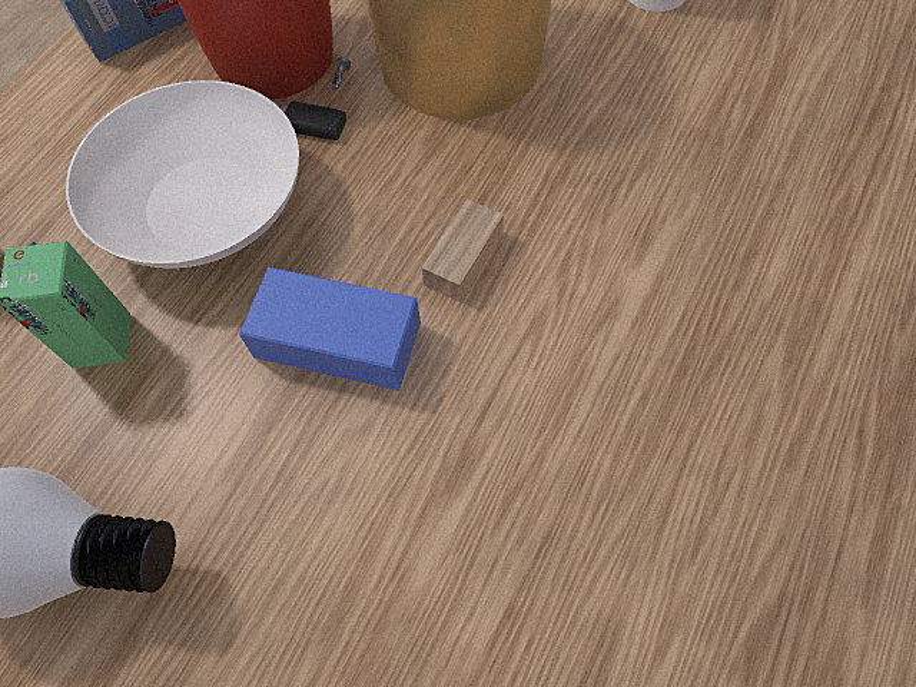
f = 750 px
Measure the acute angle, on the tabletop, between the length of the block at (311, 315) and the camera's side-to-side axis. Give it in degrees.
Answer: 14
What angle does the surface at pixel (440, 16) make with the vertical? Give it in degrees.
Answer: 1
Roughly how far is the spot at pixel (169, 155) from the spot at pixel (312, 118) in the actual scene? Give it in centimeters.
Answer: 7.4
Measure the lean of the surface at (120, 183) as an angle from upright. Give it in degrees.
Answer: 50
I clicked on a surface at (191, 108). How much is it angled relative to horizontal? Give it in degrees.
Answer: 53
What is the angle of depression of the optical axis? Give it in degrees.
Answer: 63
